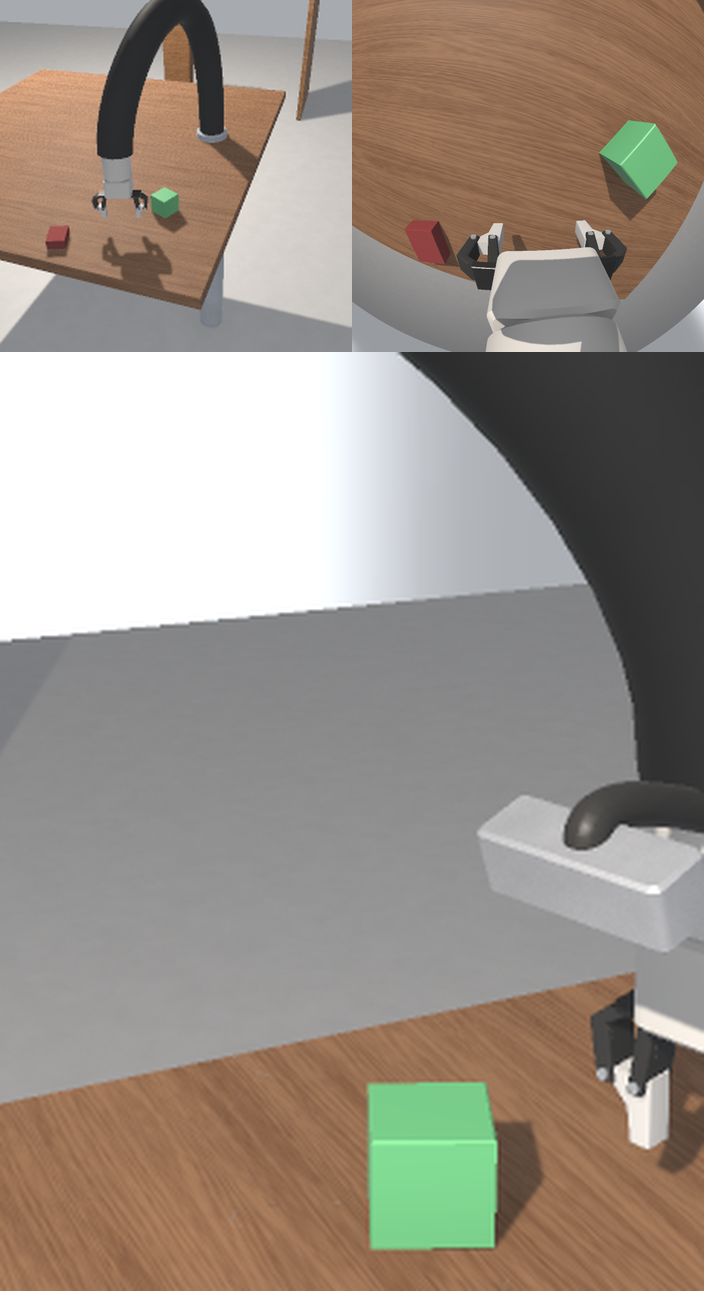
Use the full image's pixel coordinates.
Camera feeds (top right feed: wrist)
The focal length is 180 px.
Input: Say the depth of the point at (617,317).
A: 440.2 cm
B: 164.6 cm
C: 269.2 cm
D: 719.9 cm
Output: B
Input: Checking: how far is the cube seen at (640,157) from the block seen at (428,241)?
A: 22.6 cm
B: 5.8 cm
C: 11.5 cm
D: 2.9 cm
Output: A
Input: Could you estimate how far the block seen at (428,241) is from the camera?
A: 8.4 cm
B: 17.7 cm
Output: B
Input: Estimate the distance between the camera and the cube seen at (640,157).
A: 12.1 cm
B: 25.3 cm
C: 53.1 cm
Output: A
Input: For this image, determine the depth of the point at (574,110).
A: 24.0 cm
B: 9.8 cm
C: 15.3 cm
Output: C
